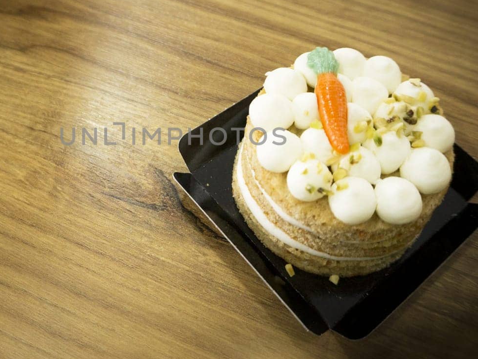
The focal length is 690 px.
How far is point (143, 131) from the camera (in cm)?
37.0
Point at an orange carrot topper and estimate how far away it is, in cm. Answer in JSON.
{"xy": [330, 98], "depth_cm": 28.3}
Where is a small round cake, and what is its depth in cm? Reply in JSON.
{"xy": [342, 162], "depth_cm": 27.6}
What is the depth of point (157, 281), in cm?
32.1
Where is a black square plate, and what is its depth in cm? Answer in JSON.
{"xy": [306, 287], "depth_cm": 30.4}
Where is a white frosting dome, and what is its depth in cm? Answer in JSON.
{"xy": [398, 201], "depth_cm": 27.1}
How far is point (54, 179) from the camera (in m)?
0.356
